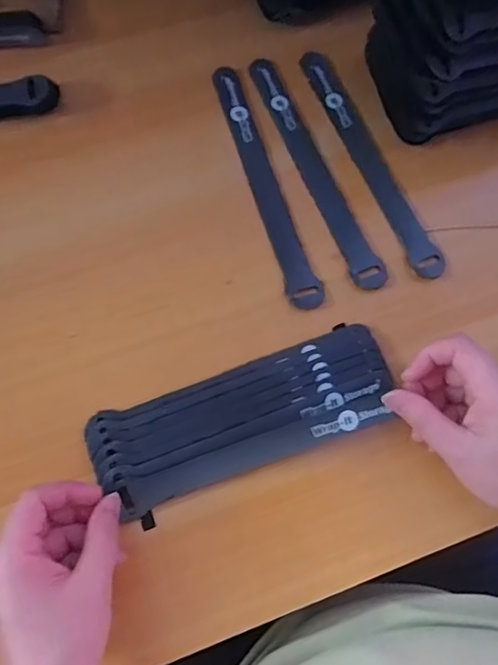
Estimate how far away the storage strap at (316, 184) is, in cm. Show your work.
Edges: (253, 62), (377, 289)
True span: about 19.5 cm
Span in the image = sqrt((377 - 253)^2 + (289 - 62)^2) = 259 px
Focal length: about 520 px
Depth = focal length * true span / span in the image = 520 * 19.5 / 259 = 39.2 cm
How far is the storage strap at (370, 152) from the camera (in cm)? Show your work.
Edges: (305, 53), (437, 278)
True span: about 19.5 cm
Span in the image = sqrt((437 - 305)^2 + (278 - 53)^2) = 261 px
Depth = focal length * true span / span in the image = 520 * 19.5 / 261 = 38.9 cm
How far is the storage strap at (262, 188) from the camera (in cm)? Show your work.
Edges: (216, 70), (311, 310)
True span: about 19.1 cm
Span in the image = sqrt((311 - 216)^2 + (310 - 70)^2) = 258 px
Depth = focal length * true span / span in the image = 520 * 19.1 / 258 = 38.5 cm
